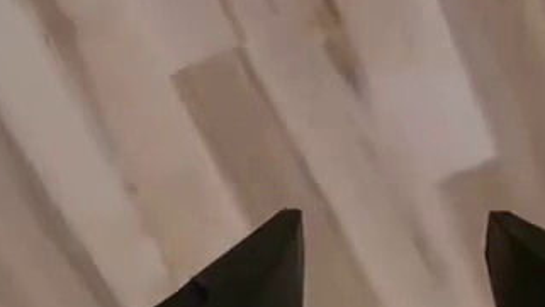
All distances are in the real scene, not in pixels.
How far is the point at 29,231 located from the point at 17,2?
12.1 centimetres

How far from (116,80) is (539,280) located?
9.49 inches

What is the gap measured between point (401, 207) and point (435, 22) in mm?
94

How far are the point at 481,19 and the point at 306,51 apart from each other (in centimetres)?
8.3

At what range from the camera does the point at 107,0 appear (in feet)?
0.887

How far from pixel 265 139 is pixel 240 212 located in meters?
0.042

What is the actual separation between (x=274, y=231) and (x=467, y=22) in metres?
0.188

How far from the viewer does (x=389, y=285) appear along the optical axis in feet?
0.952

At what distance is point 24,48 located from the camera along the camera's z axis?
285 mm

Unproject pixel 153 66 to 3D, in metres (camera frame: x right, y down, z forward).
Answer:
(-0.056, -0.042, 0.276)

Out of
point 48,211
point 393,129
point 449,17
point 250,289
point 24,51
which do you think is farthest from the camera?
point 48,211

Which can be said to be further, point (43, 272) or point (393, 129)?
point (43, 272)

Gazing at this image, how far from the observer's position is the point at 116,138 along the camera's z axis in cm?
29.2

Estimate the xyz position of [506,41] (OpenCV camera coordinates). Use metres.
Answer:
(0.109, -0.052, 0.242)

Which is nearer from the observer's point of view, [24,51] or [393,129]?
[393,129]

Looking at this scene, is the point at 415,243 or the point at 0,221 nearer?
the point at 415,243

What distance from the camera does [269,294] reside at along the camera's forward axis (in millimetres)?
77

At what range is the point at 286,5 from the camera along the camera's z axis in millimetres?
256

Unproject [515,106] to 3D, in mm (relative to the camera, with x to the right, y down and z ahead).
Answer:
(117, -23, 250)

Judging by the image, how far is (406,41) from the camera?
0.822ft

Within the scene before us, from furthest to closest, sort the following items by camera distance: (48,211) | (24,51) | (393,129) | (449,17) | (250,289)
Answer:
(48,211)
(24,51)
(393,129)
(449,17)
(250,289)

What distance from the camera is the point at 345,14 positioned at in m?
0.252

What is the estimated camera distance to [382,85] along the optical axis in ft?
0.849
